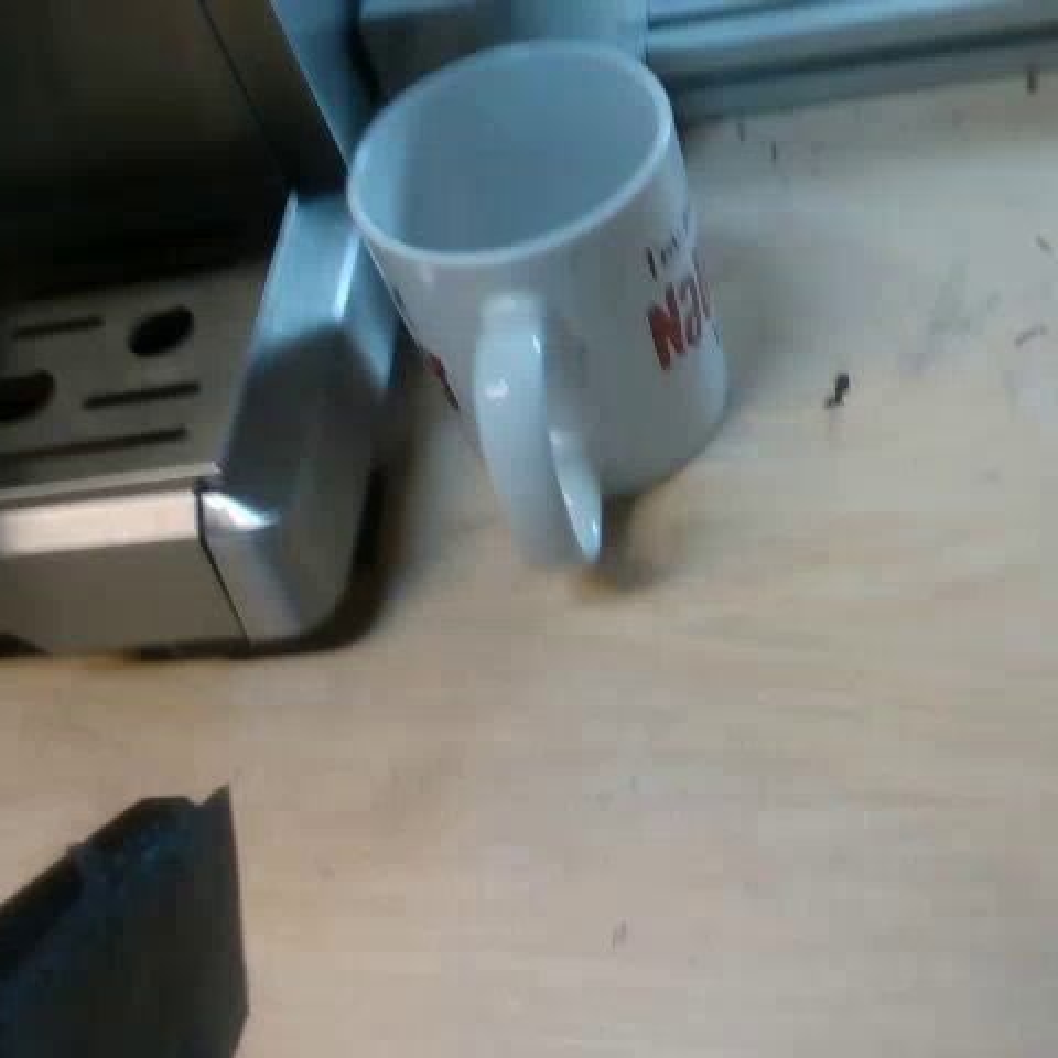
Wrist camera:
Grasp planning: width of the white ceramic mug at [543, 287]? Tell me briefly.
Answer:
Around 7.7 cm across.
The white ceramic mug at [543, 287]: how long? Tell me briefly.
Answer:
Maybe 12.1 cm.
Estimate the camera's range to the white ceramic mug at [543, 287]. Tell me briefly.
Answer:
I'd estimate 31.0 cm.
